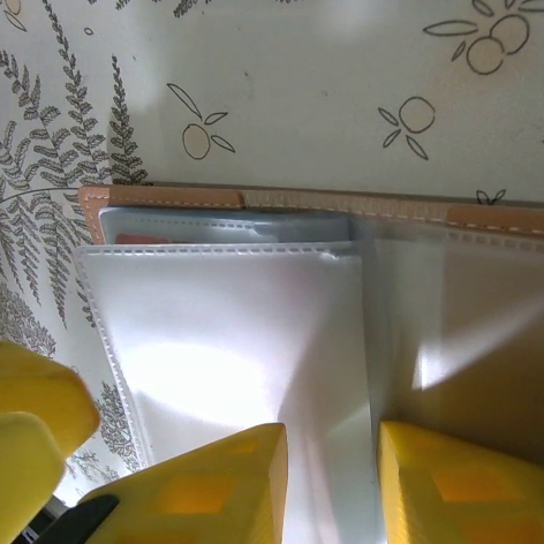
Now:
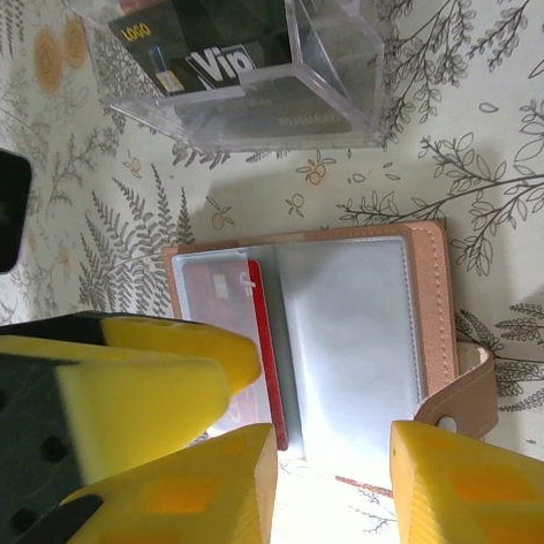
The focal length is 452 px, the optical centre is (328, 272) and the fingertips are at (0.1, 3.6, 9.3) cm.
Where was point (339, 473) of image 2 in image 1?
out of view
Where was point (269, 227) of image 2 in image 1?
[327, 173]
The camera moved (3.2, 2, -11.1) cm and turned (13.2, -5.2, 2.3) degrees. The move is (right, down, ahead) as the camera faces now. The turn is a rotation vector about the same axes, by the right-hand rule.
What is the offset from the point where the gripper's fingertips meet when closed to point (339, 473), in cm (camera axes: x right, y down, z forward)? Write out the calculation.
In image 1: out of view, so can't triangulate
Depth by eye ≈ 18.0 cm
Right of the camera = (x − centre x) × depth ÷ focal length = (339 − 328) × 18.0 ÷ 452 = 0.4 cm
Down from the camera = (y − centre y) × depth ÷ focal length = (473 − 272) × 18.0 ÷ 452 = 8.0 cm
Offset = (right, down, depth) − fingertips = (0.4, 8.0, 18.0) − (0.1, 3.6, 9.3) = (0.3, 4.4, 8.7) cm
Between the fingers? no
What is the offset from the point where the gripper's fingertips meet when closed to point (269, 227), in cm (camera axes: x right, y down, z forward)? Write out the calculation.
In image 1: (327, 173)
Lens distortion: small
Corrected for the turn = (327, 173) rotated by (-13.2, 5.2, -2.3) degrees = (366, 278)
Shift in x = 366 − 269 = 97 px
Pixels from centre = 366 − 328 = 38 px
Depth = (focal length × move right − pixels from centre × move ahead) ÷ shift = (452 × 3.2 − 38 × (-11.1)) ÷ 97 = (1446.4 − (-421.8)) ÷ 97 = 1868.2 ÷ 97 = 19.3 cm
Right of the camera = (x − centre x) × depth ÷ focal length = (269 − 328) × 19.3 ÷ 452 = -2.5 cm
Down from the camera = (y − centre y) × depth ÷ focal length = (227 − 272) × 19.3 ÷ 452 = -1.9 cm
Offset = (right, down, depth) − fingertips = (-2.5, -1.9, 19.3) − (0.1, 3.6, 9.3) = (-2.6, -5.5, 10.0) cm
Between the fingers? no
